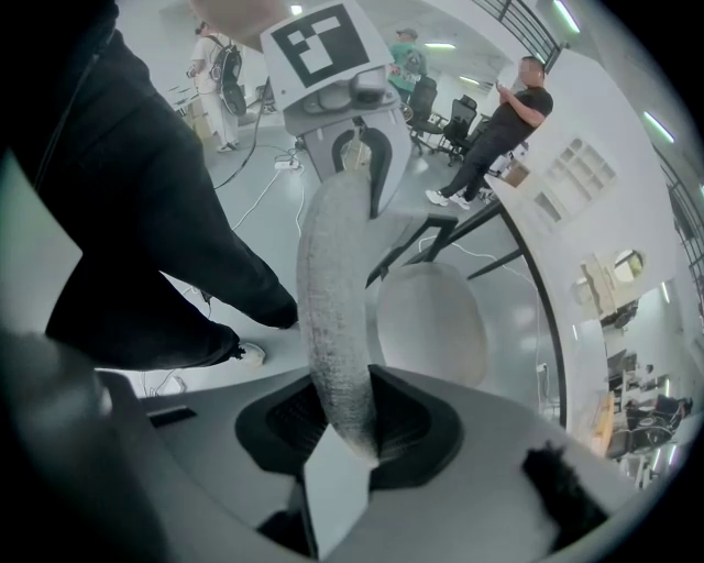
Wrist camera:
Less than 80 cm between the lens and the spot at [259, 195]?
no

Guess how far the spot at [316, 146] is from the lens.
about 12.8 cm

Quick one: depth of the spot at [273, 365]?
about 73.7 cm

